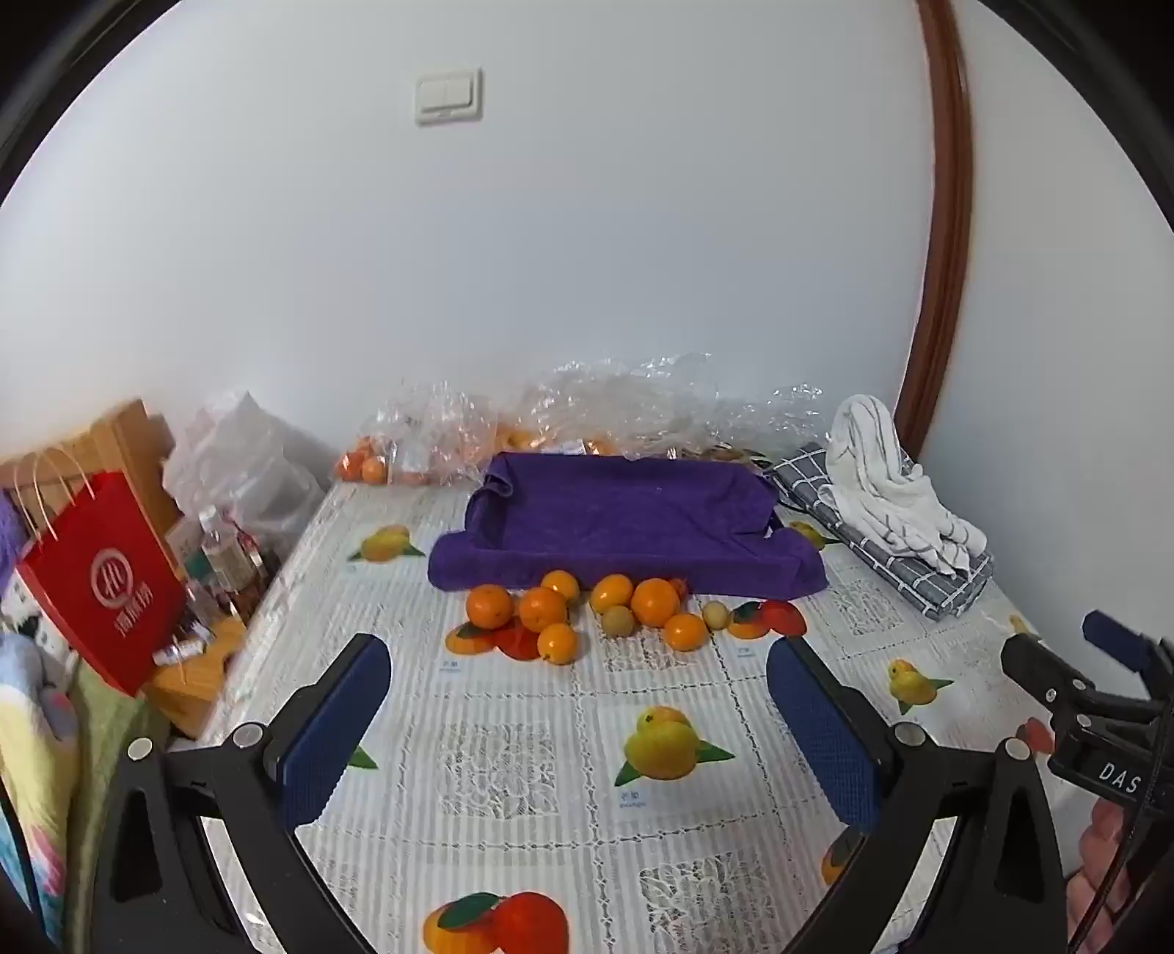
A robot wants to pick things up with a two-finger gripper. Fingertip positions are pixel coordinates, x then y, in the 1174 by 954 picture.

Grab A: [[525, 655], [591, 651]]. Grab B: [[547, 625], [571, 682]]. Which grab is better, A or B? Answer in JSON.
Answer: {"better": "A", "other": "blocked"}

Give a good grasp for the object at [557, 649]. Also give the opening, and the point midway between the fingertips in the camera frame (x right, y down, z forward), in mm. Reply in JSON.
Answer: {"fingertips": [[526, 650], [590, 652]], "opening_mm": 51, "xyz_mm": [-19, 113, 346]}

